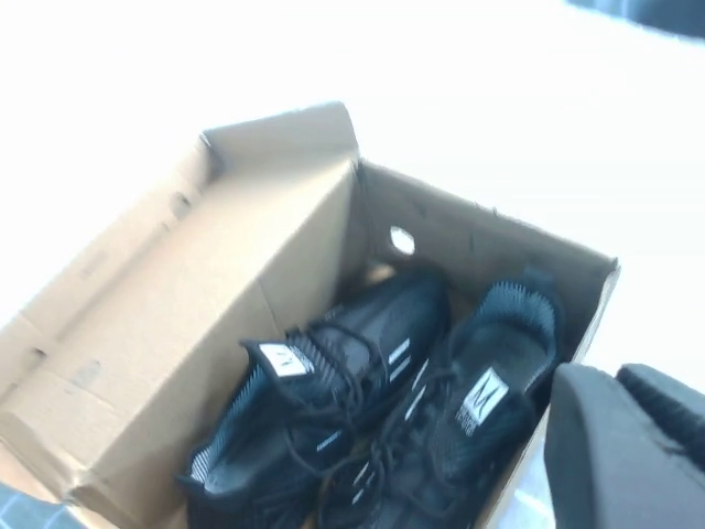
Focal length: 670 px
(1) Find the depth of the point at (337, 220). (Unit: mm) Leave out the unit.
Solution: 540
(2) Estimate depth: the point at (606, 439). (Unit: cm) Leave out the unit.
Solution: 8.3
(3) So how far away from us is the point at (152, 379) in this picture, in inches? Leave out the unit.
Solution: 17.4
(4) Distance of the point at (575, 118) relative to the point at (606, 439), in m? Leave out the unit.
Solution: 0.682
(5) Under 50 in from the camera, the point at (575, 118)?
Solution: Yes
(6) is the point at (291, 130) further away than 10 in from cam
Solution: Yes
